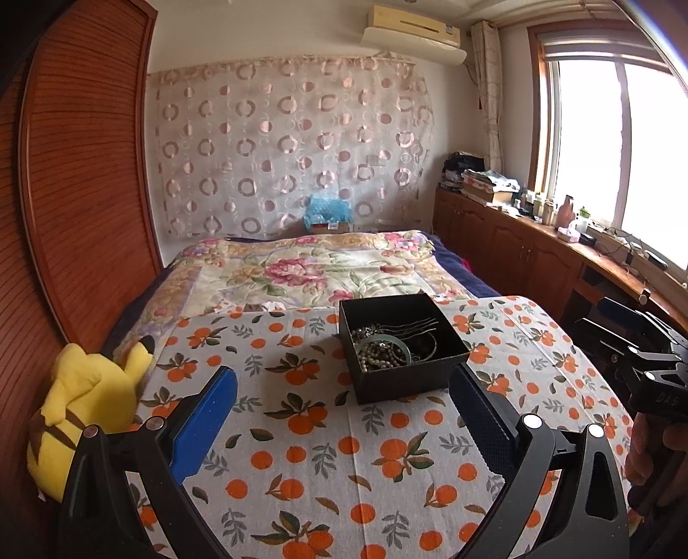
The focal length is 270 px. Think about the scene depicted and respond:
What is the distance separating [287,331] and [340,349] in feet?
0.274

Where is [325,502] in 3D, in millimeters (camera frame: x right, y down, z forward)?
(-16, 183, 178)

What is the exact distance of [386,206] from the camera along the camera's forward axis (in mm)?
2123

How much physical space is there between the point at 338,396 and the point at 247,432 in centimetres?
10.9

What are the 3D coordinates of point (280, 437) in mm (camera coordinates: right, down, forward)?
(-64, 146, 233)

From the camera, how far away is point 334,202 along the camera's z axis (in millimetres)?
2040

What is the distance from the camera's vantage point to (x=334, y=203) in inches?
80.33

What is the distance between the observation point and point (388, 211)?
214.8cm

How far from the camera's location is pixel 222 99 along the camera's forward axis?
4.683ft

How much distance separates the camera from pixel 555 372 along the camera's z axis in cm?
29.3

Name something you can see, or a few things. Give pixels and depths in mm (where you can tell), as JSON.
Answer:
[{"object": "black open box", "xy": [401, 378], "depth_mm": 259}, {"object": "yellow plush toy", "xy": [85, 409]}, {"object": "floral quilt", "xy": [310, 271], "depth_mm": 1158}, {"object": "orange-print cloth", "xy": [326, 464], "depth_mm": 212}, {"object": "wooden cabinet", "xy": [516, 241], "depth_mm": 1348}, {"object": "green bangle", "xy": [386, 344]}]

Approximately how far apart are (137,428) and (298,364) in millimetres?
226

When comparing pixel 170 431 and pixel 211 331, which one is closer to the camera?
pixel 170 431

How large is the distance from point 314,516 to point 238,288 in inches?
38.04

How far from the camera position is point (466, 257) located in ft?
6.168

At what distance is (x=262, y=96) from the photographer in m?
1.493

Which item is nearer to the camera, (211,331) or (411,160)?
(211,331)

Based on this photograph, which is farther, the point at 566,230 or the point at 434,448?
the point at 566,230
